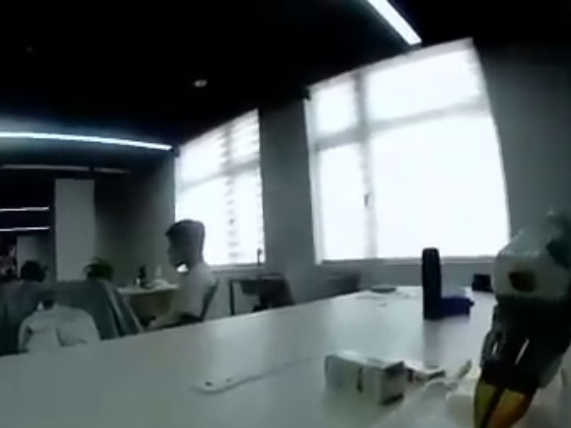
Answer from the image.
Q: Judging from the image, how far is pixel (x=241, y=309) from the dark bottle at (x=430, y=285), in m? Roughly is fine. Number only.
A: 3.0
Q: Judging from the image, how far is pixel (x=113, y=255) from pixel (x=317, y=145), in m? Roughly is fine. Number only.
A: 4.4
Q: Judging from the image, how far is pixel (x=460, y=73) from pixel (x=405, y=108), in m? Roughly is fine. Number only.
A: 0.6
Q: Judging from the image, how far is pixel (x=59, y=251) from pixel (x=53, y=194), in m? Roughly is fine. Number only.
A: 1.0
Q: Depth of the dark bottle at (x=430, y=285) from the viewer, in m? Roughly is fine. Number only.
A: 1.1
Q: the depth at pixel (x=53, y=194), in m? Roughly is fine. Number only.
A: 5.3
Q: Which sits further from the lens, pixel (x=460, y=73) or pixel (x=317, y=145)?
A: pixel (x=317, y=145)
